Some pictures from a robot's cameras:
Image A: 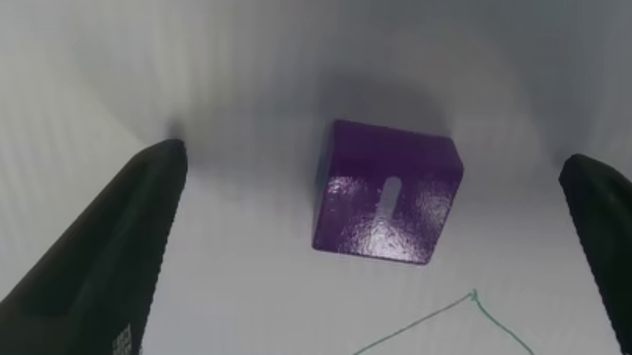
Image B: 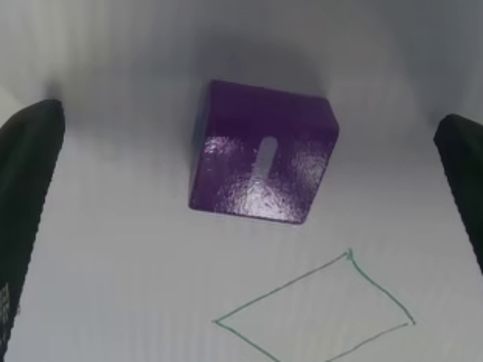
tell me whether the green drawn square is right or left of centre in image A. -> right
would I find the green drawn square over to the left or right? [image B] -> right
